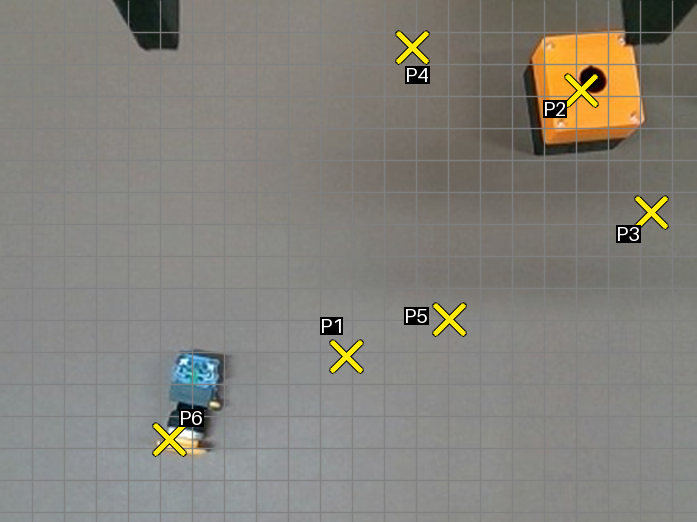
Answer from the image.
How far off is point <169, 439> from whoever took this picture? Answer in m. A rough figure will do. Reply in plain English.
Maybe 0.57 metres.
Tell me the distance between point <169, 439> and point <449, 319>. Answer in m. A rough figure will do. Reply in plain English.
Somewhere around 0.24 metres.
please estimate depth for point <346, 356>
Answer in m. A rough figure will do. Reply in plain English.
It's 0.61 metres away.
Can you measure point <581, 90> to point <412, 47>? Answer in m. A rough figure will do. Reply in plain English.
Roughly 0.15 metres in a straight line.
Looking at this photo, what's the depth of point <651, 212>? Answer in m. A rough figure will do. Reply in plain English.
The camera is 0.64 metres from point <651, 212>.
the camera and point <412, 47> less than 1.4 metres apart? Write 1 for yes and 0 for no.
1
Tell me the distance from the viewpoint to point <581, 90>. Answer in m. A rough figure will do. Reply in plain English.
Close to 0.59 metres.
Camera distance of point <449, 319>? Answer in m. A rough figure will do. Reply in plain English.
Depth: 0.62 metres.
